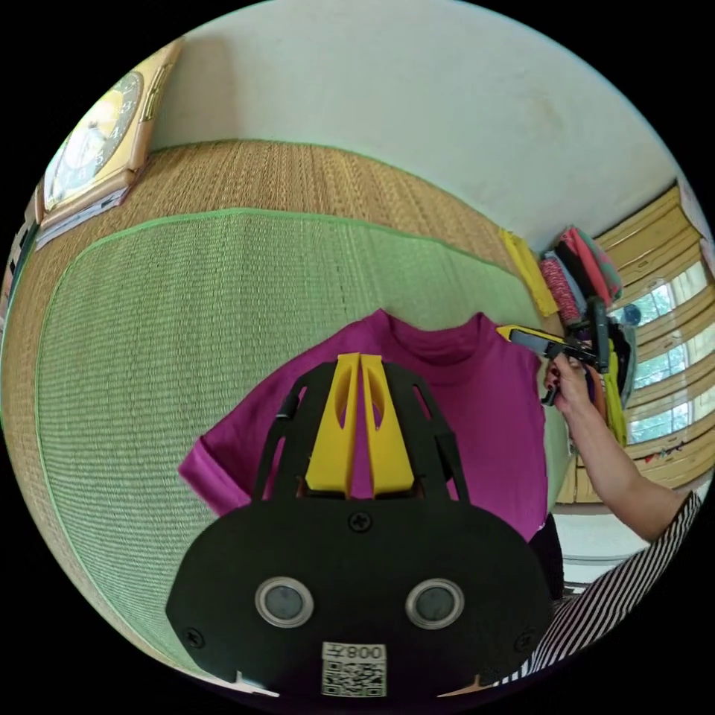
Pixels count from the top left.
Q: Please determine whether the surface at 395,195 is closer to the camera than the surface at 304,226.
(A) Yes
(B) No
A: (B) No
Q: Please determine whether the surface at 497,241 is closer to the camera than the surface at 227,283.
(A) Yes
(B) No
A: (B) No
Q: Please determine whether the surface at 283,275 is closer to the camera than the surface at 427,209.
(A) No
(B) Yes
A: (B) Yes
Q: Can you estimate how far the surface at 227,283 is from the surface at 304,226?
(A) 125mm
(B) 264mm
A: (A) 125mm
Q: what is distance of the surface at 478,237 to the camera
(A) 457mm
(B) 922mm
A: (A) 457mm
Q: I'm wondering how far the surface at 427,209 is from the surface at 395,195.
(A) 86mm
(B) 168mm
A: (A) 86mm
